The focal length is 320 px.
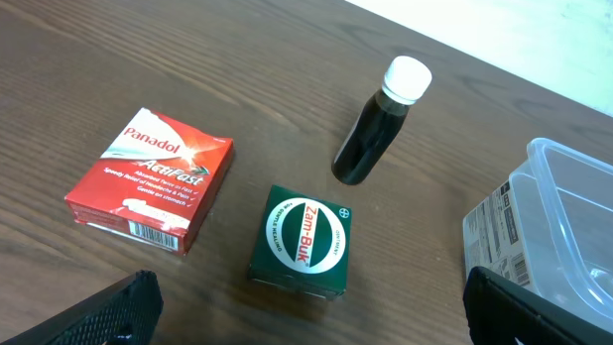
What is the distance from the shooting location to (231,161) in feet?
0.873

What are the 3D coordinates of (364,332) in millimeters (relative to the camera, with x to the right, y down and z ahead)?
(38, 106, 213)

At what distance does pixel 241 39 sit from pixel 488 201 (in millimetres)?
314

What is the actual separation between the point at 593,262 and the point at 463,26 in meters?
0.389

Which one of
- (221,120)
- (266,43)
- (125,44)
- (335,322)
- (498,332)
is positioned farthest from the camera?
(266,43)

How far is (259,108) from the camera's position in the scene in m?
0.315

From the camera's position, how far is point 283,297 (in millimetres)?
212

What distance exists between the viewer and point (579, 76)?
1.758ft

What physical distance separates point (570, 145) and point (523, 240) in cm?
33.8

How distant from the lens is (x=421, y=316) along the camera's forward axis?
23.2 centimetres

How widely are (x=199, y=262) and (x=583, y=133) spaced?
0.586m

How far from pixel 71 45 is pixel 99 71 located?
44 mm

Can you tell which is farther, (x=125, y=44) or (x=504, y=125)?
(x=504, y=125)

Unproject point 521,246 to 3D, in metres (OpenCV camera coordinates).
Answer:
(0.149, 0.051, 0.223)

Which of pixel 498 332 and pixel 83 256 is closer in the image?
pixel 498 332

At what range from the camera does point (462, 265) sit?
272mm

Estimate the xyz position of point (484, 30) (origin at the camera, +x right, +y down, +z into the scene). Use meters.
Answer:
(0.289, -0.231, 0.520)

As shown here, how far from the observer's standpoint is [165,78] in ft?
0.990

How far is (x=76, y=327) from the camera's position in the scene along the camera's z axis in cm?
6.2

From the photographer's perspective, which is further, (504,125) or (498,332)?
(504,125)

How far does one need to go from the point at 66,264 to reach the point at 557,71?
700 millimetres

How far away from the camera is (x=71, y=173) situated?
22.0 centimetres

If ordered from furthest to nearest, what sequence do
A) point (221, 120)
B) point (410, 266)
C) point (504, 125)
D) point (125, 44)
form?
1. point (504, 125)
2. point (125, 44)
3. point (221, 120)
4. point (410, 266)
